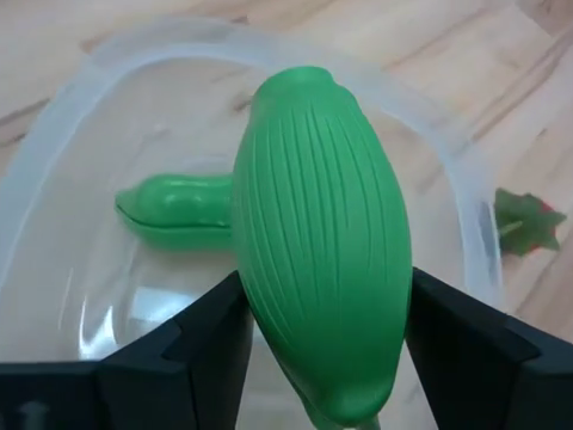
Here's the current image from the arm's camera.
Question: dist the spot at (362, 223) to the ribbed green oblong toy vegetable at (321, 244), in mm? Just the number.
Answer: 9

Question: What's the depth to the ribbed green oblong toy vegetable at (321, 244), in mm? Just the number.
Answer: 75

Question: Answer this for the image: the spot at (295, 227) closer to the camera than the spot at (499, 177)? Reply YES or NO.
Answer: YES

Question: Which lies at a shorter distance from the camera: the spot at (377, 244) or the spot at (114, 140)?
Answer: spot at (377, 244)

